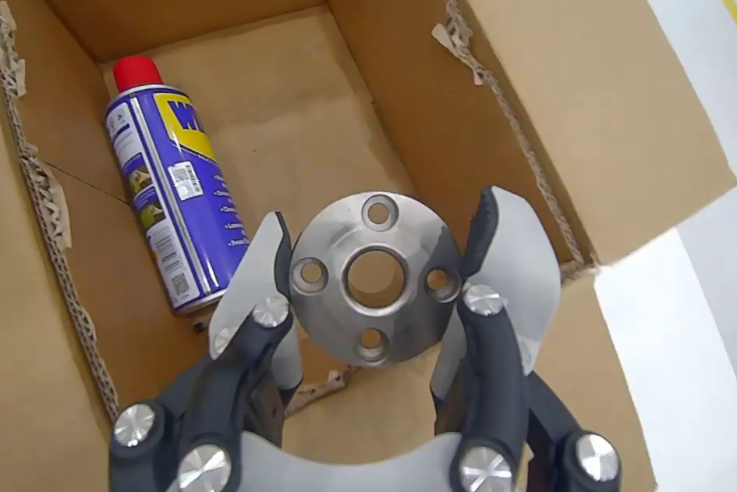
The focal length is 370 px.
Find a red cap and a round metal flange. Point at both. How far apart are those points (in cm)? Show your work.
Red cap: at (133, 73), depth ≈ 26.9 cm
Round metal flange: at (359, 333), depth ≈ 10.9 cm
Offset in the image plane ≈ 22.4 cm
Depth offset = 26.9 - 10.9 = 16.0 cm
Distance = √(offset in the image plane² + depth offset²) = √(22.4² + 16.0²) = 27.5 cm
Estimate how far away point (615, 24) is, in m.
0.215
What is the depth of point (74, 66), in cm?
24.8
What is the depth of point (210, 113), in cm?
32.5
